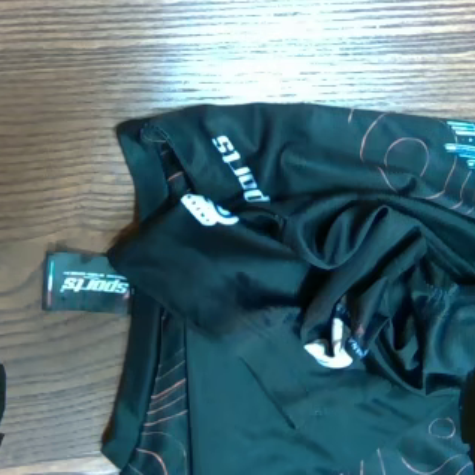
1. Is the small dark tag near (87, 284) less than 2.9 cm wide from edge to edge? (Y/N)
N.
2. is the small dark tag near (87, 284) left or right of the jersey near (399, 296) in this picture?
Left.
